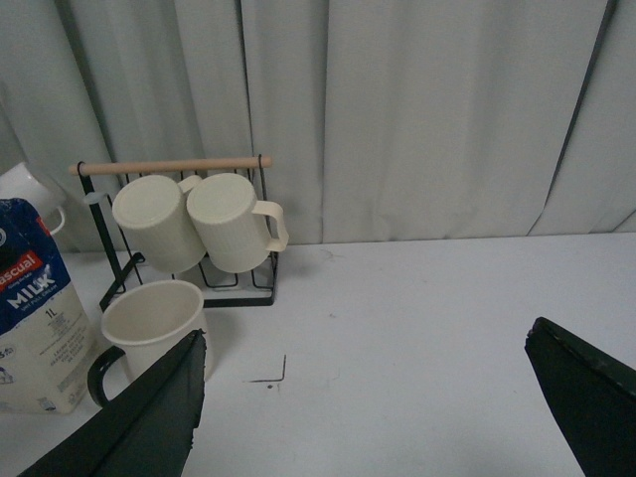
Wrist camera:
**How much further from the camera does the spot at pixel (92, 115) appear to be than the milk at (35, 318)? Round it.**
~17 cm

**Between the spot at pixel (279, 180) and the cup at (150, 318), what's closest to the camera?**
the cup at (150, 318)

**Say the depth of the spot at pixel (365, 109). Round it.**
~50 cm

